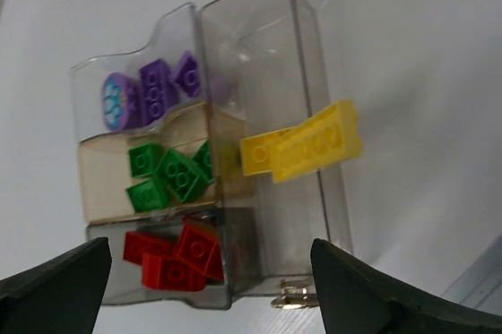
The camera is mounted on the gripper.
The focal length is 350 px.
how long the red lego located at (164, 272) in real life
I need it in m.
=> 0.057m
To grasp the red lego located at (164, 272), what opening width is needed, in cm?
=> 2.9cm
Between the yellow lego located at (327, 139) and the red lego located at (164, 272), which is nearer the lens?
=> the yellow lego
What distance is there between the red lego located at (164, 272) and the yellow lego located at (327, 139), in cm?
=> 19.2cm
